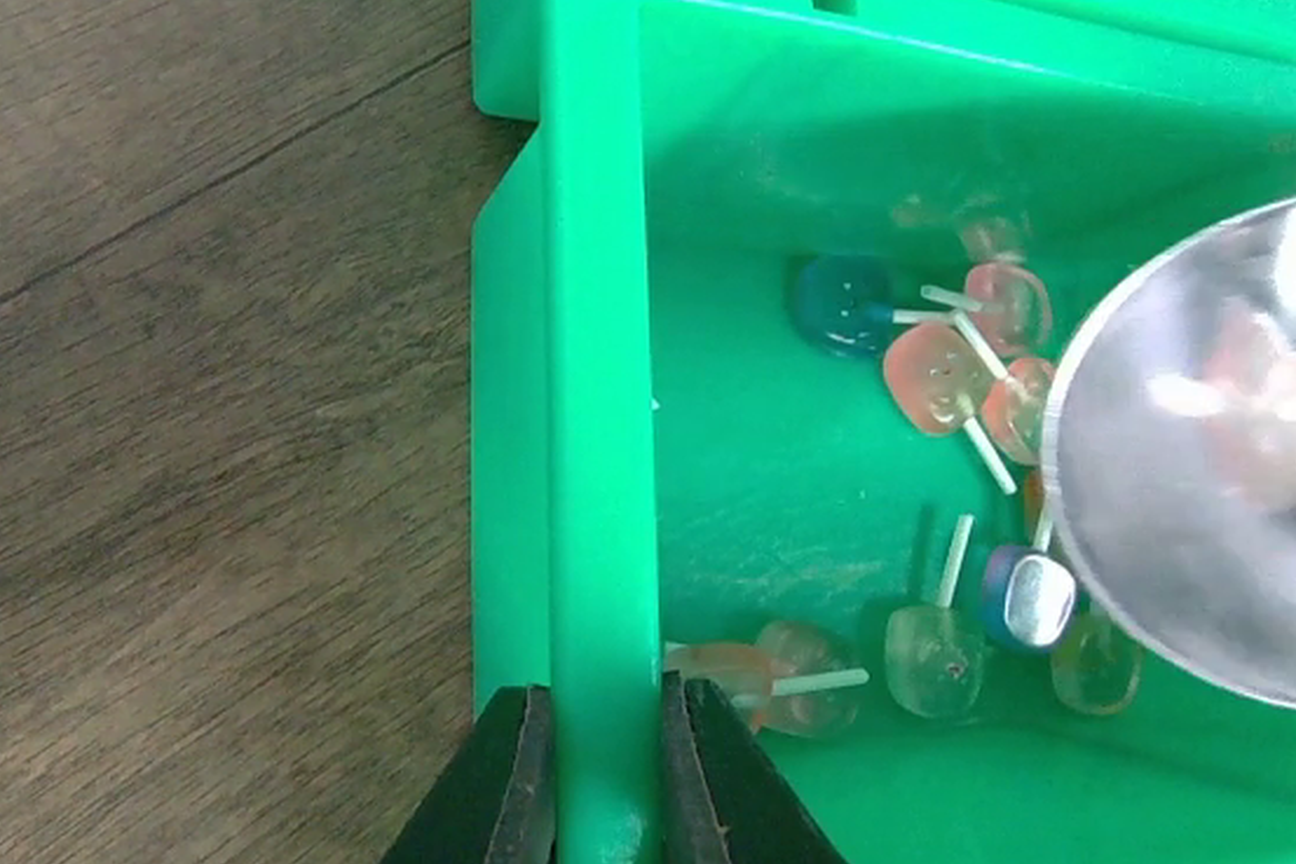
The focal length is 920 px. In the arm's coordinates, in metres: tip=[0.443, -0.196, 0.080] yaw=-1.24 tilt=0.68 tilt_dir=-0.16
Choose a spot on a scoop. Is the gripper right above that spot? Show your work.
Scoop: at (1210, 553)
Where the gripper would land: (608, 737)
Gap right in the image ≈ 0.092 m
Gap up in the image ≈ 0.017 m
Image right, in the arm's axes = (cos(yaw), sin(yaw)) = (cos(-1.24), sin(-1.24)) = (0.325, -0.946)
Image up, in the arm's axes = (-sin(yaw), cos(yaw)) = (0.946, 0.325)
Move = gap right × image right + gap up × image up = 0.092 × (0.325, -0.946) + 0.017 × (0.946, 0.325) = (0.046, -0.082) m
Target = tip + move = (0.443, -0.196) + (0.046, -0.082) = (0.489, -0.278) m
Distance to move = √(0.046² + (-0.082)²) = 0.094 m
Lined up (within 0.02 m)? 0.094 ≥ 0.02, so no
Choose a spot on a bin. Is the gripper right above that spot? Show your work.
Bin: at (694, 478)
Where the gripper would land: (608, 737)
Gap right in the image ≈ 0.043 m
Gap up in the image ≈ 0.033 m
Image right, in the arm's axes = (cos(yaw), sin(yaw)) = (cos(-1.24), sin(-1.24)) = (0.325, -0.946)
Image up, in the arm's axes = (-sin(yaw), cos(yaw)) = (0.946, 0.325)
Move = gap right × image right + gap up × image up = 0.043 × (0.325, -0.946) + 0.033 × (0.946, 0.325) = (0.045, -0.030) m
Target = tip + move = (0.443, -0.196) + (0.045, -0.030) = (0.488, -0.226) m
Distance to move = √(0.045² + (-0.030)²) = 0.054 m
Lined up (within 0.02 m)? 0.054 ≥ 0.02, so no
